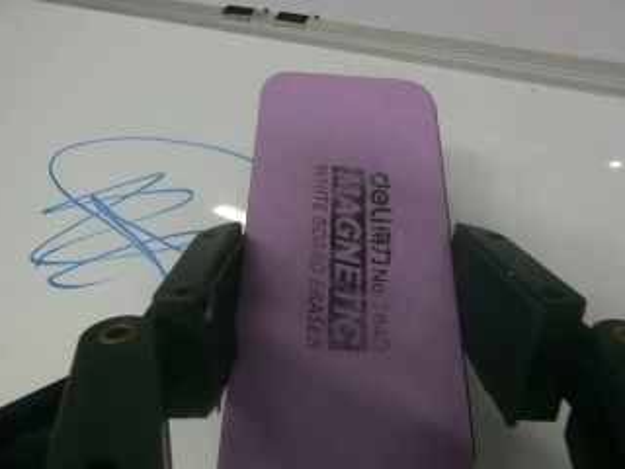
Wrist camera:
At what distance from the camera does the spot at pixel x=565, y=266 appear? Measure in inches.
5.4 inches
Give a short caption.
Gripper holding a purple whiteboard eraser
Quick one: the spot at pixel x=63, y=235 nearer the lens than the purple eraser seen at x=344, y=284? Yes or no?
No
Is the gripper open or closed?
The gripper is closed around an object.
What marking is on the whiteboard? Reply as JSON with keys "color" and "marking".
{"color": "blue", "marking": "scribble"}
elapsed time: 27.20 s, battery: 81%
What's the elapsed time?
27.20 s
